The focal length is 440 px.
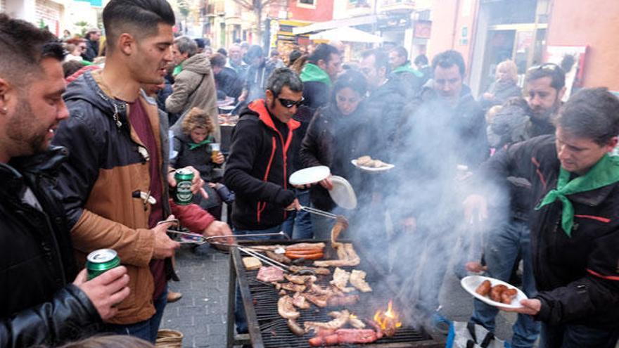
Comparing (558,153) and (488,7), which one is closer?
(558,153)

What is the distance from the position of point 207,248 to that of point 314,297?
346 centimetres

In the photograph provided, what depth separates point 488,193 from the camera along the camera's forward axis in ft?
13.0

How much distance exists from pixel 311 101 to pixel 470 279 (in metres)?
3.54

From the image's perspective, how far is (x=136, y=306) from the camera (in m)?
2.35

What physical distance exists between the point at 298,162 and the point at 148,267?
3248mm

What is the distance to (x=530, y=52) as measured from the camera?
11.2m

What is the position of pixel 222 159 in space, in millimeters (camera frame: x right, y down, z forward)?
(-1186, -202, 6062)

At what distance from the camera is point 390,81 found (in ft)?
21.1

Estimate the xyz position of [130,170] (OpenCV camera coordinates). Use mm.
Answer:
(-897, -18, 2225)

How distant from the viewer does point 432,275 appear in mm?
4641

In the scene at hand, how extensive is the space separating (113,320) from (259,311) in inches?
35.2

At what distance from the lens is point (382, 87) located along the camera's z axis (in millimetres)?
6234

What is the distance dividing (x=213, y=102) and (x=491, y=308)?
5.19m

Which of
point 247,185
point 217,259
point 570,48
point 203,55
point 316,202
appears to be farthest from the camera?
point 570,48

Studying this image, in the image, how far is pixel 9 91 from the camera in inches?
59.1

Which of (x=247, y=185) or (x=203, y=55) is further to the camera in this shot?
(x=203, y=55)

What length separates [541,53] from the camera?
10648mm

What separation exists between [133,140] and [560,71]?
12.2ft

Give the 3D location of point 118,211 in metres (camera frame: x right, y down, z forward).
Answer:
(-0.96, 0.19, 2.22)

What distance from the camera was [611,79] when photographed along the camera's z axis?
837cm

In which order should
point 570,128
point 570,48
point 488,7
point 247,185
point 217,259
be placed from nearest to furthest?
point 570,128, point 247,185, point 217,259, point 570,48, point 488,7

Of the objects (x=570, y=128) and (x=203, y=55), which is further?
(x=203, y=55)
